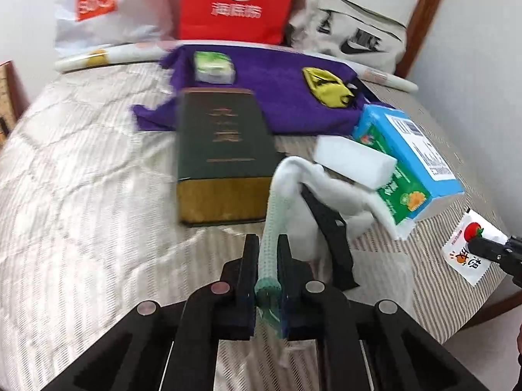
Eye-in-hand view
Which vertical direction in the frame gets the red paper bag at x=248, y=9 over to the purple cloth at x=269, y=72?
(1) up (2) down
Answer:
(2) down
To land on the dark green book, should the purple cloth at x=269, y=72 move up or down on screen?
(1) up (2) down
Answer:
(2) down
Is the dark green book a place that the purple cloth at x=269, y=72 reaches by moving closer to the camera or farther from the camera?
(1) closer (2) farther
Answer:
(1) closer
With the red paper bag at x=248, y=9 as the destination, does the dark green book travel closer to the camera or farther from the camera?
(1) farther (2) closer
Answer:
(1) farther
